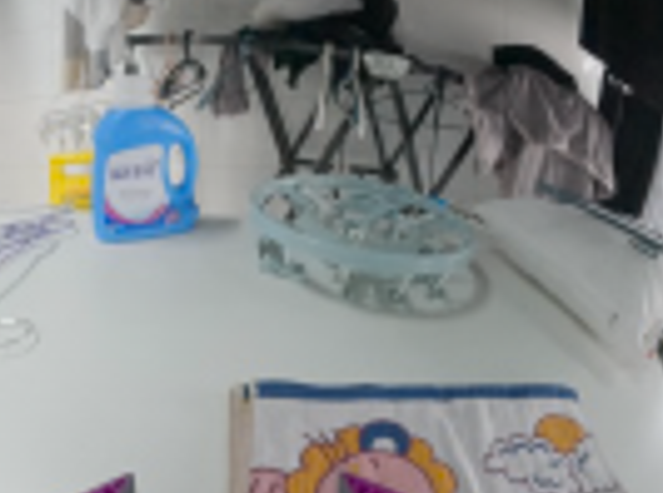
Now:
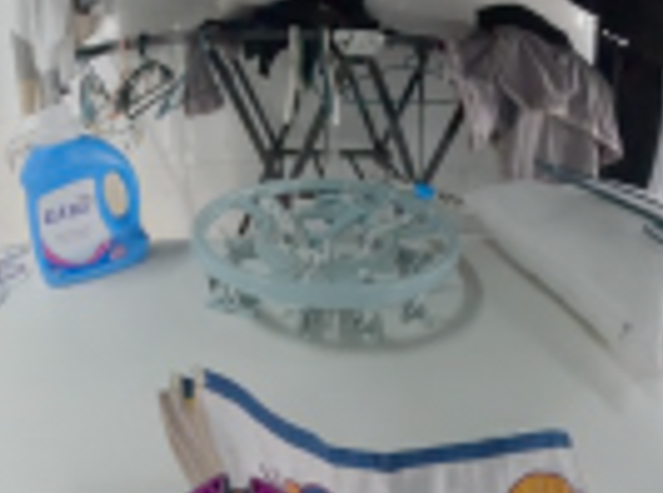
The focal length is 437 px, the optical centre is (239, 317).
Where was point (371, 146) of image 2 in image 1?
[379, 165]
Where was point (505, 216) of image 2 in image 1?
[514, 224]
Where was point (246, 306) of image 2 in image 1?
[296, 272]
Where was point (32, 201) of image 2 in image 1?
[100, 159]
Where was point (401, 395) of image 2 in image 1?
[434, 351]
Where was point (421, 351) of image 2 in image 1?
[446, 321]
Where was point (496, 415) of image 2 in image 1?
[511, 374]
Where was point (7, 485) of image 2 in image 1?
[81, 401]
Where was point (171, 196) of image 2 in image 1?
hidden
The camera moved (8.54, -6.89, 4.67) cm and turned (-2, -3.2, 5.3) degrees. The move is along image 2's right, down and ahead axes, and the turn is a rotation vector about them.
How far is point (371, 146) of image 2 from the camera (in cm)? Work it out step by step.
Match in image 1: (379, 165)
Lens distortion: too large to triangulate
Depth by eye ≈ 148.3 cm
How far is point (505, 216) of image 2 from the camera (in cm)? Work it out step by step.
Match in image 1: (514, 224)
Lens distortion: too large to triangulate
Depth by eye ≈ 48.5 cm
